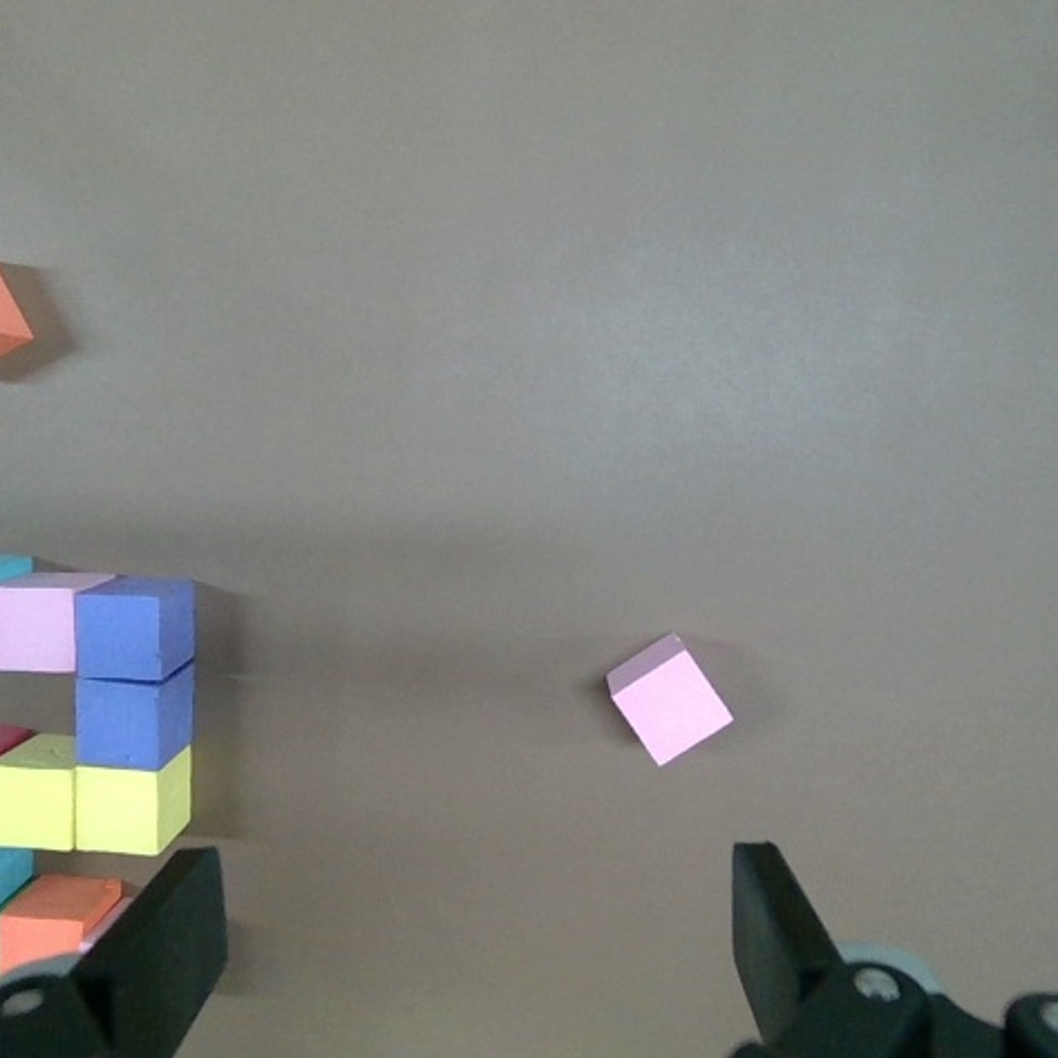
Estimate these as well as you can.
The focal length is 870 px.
**Question:** How do I get the yellow block at (133, 810) to the location of the pink block at (663, 694)? Answer in camera directions: left/right, up/down, forward/back.
**Answer:** right: 36.5 centimetres, up: 8.6 centimetres and back: 2.1 centimetres

**Question:** Quick check: is the pink block at (663, 694) more than 3.2 centimetres wide?
**Answer:** yes

